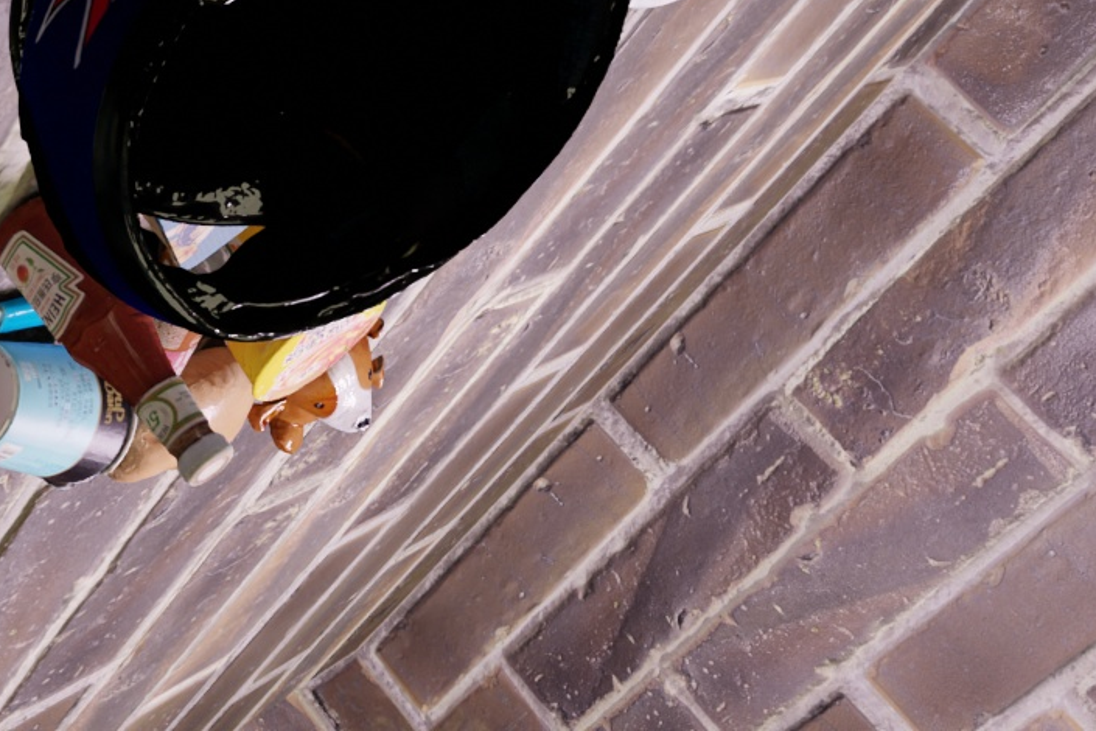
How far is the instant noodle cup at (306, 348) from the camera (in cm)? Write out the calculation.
Edges: (226, 345), (385, 302)
Physical size ≈ 13.4 cm
Size in pixels = sqrt((385 - 226)^2 + (345 - 302)^2) = 165 px
Focal length ≈ 1430 px
Distance from the camera = focal length * physical size / size in pixels = 1430 * 13.4 / 165 = 116.1 cm
